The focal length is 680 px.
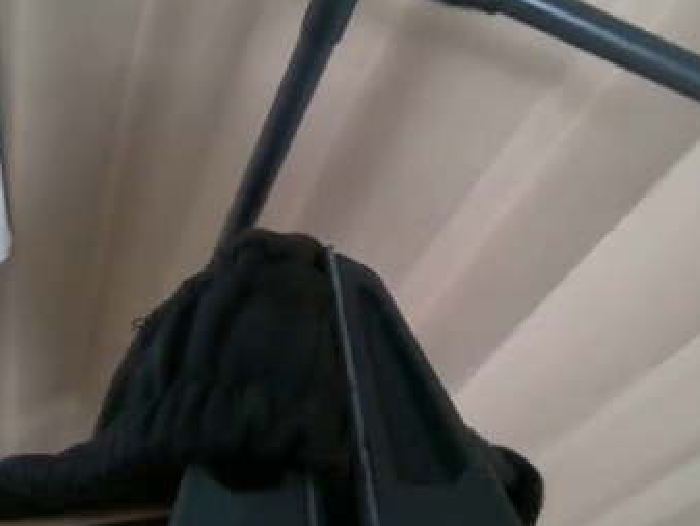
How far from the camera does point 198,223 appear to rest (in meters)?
0.73

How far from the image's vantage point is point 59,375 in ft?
3.26

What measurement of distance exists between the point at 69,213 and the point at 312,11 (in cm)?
50.3

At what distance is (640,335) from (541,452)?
271mm

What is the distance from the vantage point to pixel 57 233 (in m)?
0.77

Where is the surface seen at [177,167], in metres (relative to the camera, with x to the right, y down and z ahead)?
(-0.177, -0.098, 0.686)

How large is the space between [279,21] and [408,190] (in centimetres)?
22.2

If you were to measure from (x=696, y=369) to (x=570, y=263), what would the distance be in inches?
9.73

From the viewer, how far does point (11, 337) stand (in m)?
0.85

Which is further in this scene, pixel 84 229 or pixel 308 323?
pixel 84 229

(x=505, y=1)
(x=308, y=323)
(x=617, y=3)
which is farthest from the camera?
(x=617, y=3)

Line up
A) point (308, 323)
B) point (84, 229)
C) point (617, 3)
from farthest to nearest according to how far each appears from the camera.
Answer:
point (84, 229) > point (617, 3) > point (308, 323)

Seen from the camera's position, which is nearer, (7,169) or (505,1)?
(505,1)

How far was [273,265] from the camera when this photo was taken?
0.375 ft

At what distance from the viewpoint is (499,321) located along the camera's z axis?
0.82 m

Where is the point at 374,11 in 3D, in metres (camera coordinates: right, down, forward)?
(0.019, -0.207, 0.579)

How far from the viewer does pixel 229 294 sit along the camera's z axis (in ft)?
0.34

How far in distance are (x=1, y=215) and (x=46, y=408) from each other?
49.7cm

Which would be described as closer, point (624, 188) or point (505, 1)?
point (505, 1)

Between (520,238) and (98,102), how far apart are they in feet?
1.48

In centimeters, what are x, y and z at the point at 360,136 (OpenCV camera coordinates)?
(0.8, -12.3, 67.6)

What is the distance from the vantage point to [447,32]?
0.59 metres

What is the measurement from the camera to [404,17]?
58.3cm
